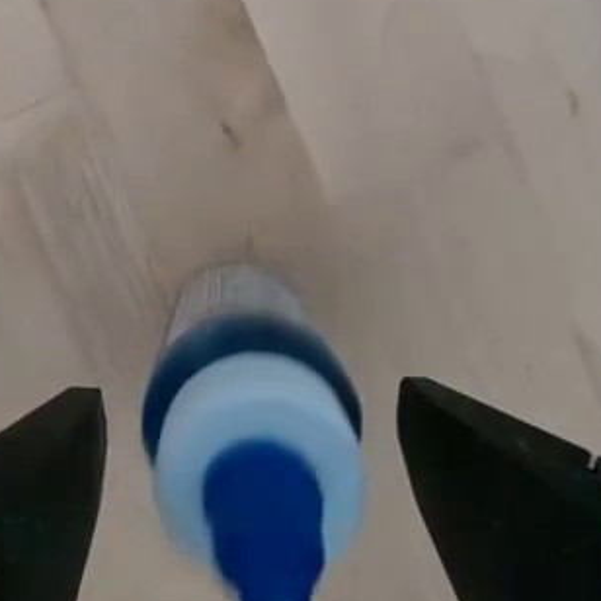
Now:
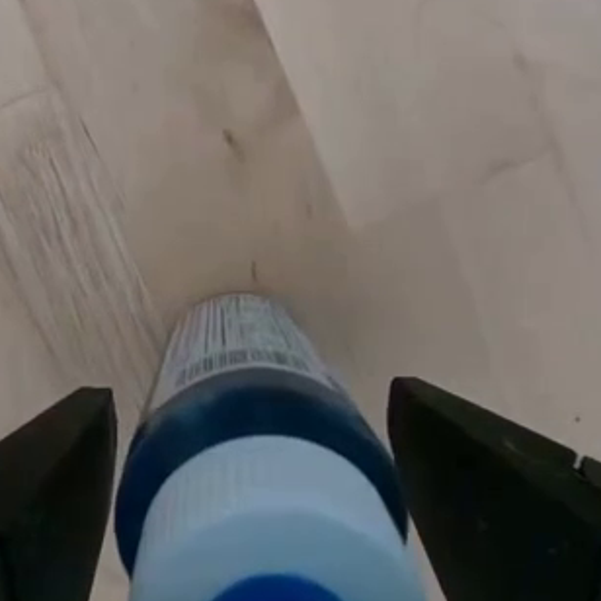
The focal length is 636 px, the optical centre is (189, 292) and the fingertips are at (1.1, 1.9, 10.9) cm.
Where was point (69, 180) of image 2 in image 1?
[89, 168]
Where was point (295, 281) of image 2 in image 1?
[284, 251]
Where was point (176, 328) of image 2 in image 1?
[183, 292]
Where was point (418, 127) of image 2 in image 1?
[389, 117]
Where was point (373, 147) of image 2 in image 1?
[350, 134]
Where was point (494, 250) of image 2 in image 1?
[456, 223]
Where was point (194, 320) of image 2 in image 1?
[198, 286]
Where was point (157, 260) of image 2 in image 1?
[165, 235]
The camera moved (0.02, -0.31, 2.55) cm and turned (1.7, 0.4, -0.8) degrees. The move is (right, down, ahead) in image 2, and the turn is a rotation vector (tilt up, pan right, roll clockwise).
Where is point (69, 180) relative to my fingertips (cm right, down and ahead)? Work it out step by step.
In image 1: (89, 168)
Lens distortion: small
With the camera's turn undone = (89, 168) rotated by (-1.7, -0.4, 0.8) degrees = (87, 186)
Disparity in x = 87 - 69 = 18 px
Pixels from centre = 87 - 189 = -102 px
Depth = (focal length * move right - pixels from centre * move ahead) / disparity = (636 * 0.02 - (-102) * 2.55) / 18 = (12.72 - (-260.1)) / 18 = 272.82 / 18 = 15.2 cm
Right of the camera = (x - centre x) * depth / focal length = (69 - 189) * 15.2 / 636 = -2.9 cm
Down from the camera = (y - centre y) * depth / focal length = (180 - 292) * 15.2 / 636 = -2.7 cm
Offset = (right, down, depth) - fingertips = (-2.9, -2.7, 15.2) - (1.1, 1.9, 10.9) = (-4.0, -4.6, 4.3) cm
Between the fingers? no
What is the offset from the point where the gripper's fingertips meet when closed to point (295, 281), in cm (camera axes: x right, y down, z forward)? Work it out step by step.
In image 1: (284, 251)
Lens distortion: small
With the camera's turn undone = (284, 251) rotated by (-1.7, -0.4, 0.8) degrees = (280, 271)
Disparity in x = 280 - 295 = -15 px
Pixels from centre = 280 - 189 = 91 px
Depth = (focal length * move right - pixels from centre * move ahead) / disparity = (636 * 0.02 - 91 * 2.55) / (-15) = (12.72 - 232.05) / (-15) = -219.33 / (-15) = 14.6 cm
Right of the camera = (x - centre x) * depth / focal length = (295 - 189) * 14.6 / 636 = 2.4 cm
Down from the camera = (y - centre y) * depth / focal length = (281 - 292) * 14.6 / 636 = -0.3 cm
Offset = (right, down, depth) - fingertips = (2.4, -0.3, 14.6) - (1.1, 1.9, 10.9) = (1.3, -2.2, 3.7) cm
Between the fingers? no
